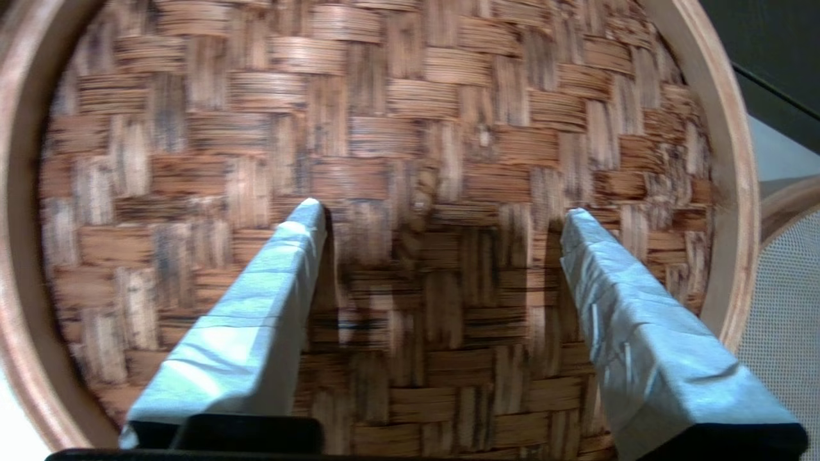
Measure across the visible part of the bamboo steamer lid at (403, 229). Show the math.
Real size ≈ 25.3 cm
Edges: (42, 229), (712, 229)
Size in pixels = 712 - 42 = 670 px
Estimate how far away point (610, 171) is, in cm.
15.9
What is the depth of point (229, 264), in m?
0.140
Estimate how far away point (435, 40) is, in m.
0.147
